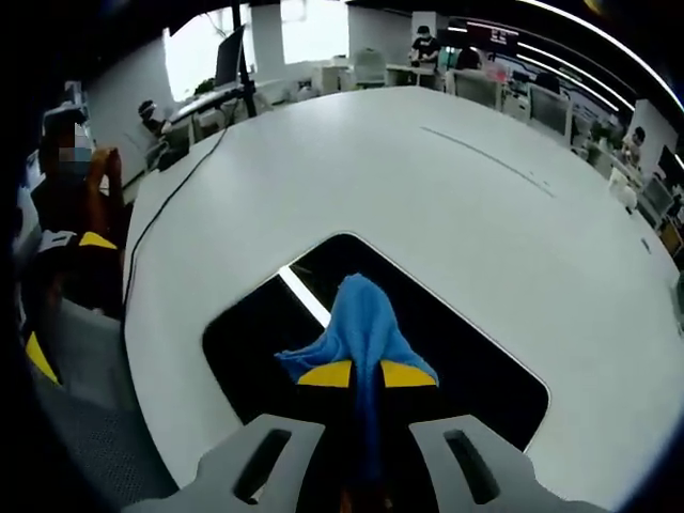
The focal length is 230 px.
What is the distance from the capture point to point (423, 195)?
23.3cm

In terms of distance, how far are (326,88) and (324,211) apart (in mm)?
4400

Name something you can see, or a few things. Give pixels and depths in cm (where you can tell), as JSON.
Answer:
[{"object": "white table", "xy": [449, 204], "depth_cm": 22.3}, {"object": "blue cleaning cloth", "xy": [361, 321], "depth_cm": 12.0}, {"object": "mirror", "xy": [255, 330]}]

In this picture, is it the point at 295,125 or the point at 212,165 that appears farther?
the point at 295,125

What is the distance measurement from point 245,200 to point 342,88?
4427 mm

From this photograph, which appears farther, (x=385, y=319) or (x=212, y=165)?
(x=212, y=165)

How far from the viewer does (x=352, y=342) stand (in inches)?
4.41

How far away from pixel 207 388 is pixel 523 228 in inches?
12.97

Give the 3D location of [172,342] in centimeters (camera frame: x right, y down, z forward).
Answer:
(-15.2, 6.7, 13.5)

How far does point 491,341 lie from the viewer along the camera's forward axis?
12.7 centimetres

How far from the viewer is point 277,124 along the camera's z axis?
1.422 feet

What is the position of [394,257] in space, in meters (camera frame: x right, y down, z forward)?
(0.032, -0.004, 0.181)

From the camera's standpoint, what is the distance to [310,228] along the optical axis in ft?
0.675

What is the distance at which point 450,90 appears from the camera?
1.352 m

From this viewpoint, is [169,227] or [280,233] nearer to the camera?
[280,233]

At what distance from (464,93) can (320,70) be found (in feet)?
10.123

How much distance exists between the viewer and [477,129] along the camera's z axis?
1.340ft

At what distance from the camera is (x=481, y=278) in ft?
0.542
